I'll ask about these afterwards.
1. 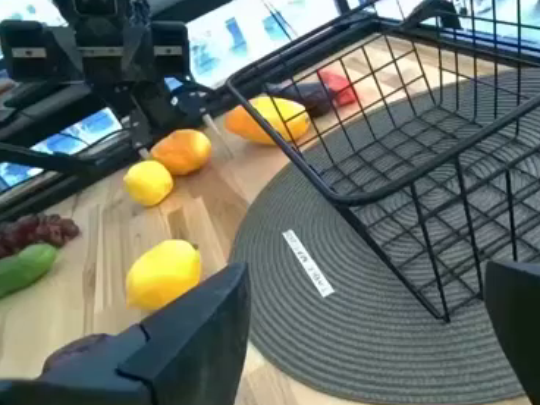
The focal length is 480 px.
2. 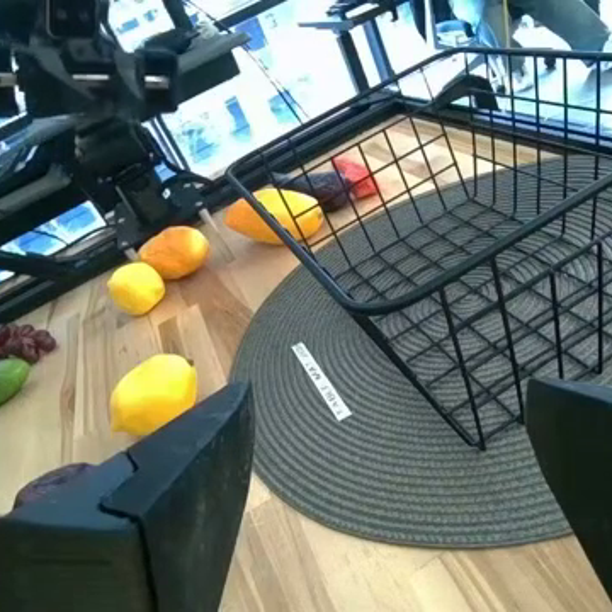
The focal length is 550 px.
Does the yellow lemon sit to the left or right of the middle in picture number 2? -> Left
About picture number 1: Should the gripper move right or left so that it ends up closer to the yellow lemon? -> Left
